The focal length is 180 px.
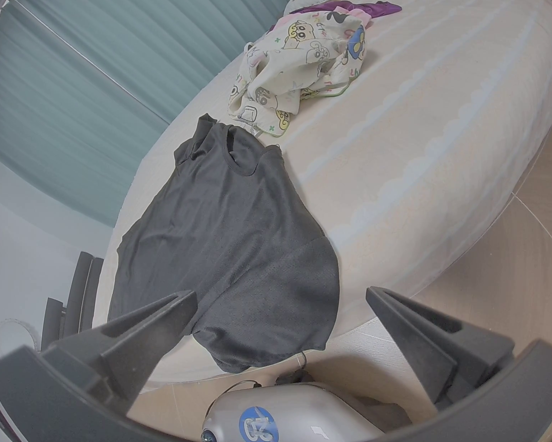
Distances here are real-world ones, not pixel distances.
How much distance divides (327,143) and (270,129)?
0.315 ft

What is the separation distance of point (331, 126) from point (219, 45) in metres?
1.62

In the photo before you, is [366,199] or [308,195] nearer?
[366,199]

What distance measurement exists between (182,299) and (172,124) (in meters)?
1.37

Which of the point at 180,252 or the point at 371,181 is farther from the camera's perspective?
the point at 180,252

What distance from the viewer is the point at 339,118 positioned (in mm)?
192

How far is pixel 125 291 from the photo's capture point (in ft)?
1.18

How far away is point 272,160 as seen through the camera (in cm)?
20.2

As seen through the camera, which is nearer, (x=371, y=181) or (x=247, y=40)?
(x=371, y=181)

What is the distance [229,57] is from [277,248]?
1720mm

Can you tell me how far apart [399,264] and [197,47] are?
1.79 meters

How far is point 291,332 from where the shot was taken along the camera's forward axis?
14.5 centimetres

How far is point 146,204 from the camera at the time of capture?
0.54m

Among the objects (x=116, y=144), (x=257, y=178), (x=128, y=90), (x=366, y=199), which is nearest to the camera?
(x=366, y=199)

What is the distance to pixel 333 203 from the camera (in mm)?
157

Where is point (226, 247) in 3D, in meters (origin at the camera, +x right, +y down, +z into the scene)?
(-0.055, 0.030, 0.201)

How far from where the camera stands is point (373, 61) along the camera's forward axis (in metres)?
0.20

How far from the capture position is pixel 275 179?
188mm

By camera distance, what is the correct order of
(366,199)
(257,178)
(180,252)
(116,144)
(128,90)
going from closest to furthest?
1. (366,199)
2. (257,178)
3. (180,252)
4. (128,90)
5. (116,144)

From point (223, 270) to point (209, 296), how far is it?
0.112 feet

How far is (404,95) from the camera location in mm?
146

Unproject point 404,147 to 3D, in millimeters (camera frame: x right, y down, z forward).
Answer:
(113, -61, 133)

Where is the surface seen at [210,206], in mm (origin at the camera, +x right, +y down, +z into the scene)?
(-93, -20, 257)
